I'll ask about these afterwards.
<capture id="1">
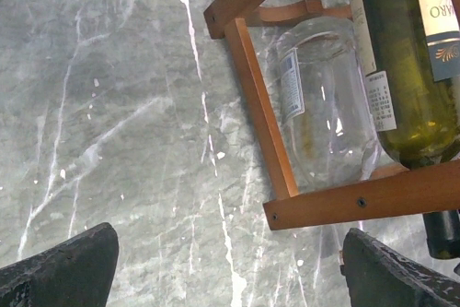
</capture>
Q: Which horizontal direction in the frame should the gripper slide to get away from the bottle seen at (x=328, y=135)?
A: left
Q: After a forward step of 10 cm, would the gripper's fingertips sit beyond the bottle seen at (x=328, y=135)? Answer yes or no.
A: No.
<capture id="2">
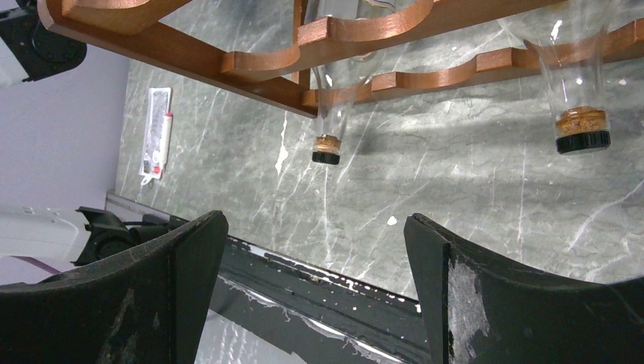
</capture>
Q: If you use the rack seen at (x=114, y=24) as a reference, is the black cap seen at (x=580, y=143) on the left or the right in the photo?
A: right
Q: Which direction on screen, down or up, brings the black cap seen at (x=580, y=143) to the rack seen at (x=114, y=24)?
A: up
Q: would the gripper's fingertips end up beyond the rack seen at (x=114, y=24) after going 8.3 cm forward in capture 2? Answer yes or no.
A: No.
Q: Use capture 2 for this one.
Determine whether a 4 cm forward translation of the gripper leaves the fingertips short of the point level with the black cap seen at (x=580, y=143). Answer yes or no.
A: Yes.
